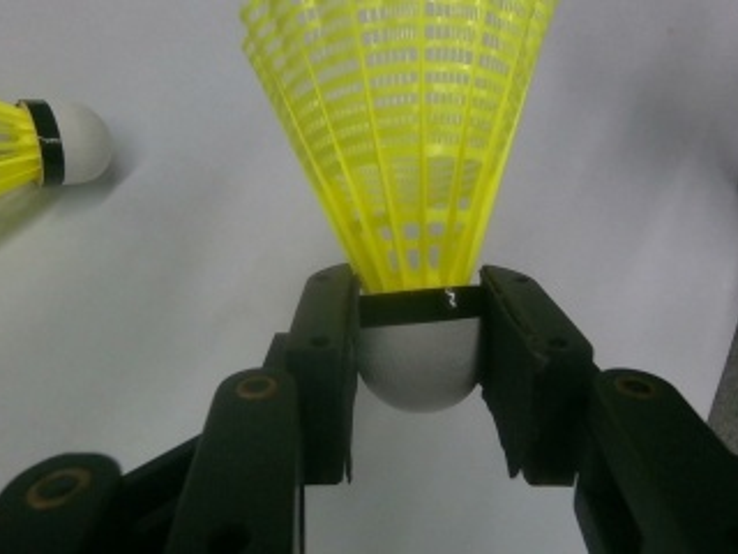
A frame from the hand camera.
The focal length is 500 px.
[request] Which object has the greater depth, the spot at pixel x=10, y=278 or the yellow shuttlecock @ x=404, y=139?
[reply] spot at pixel x=10, y=278
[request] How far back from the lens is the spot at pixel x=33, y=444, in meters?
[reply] 0.146
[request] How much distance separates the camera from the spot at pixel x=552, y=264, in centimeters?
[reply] 22.7
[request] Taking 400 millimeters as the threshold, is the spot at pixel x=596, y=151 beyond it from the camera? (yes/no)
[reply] No
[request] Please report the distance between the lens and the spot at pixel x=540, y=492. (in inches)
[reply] 7.6
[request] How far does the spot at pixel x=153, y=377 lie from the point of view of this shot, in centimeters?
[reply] 16.1
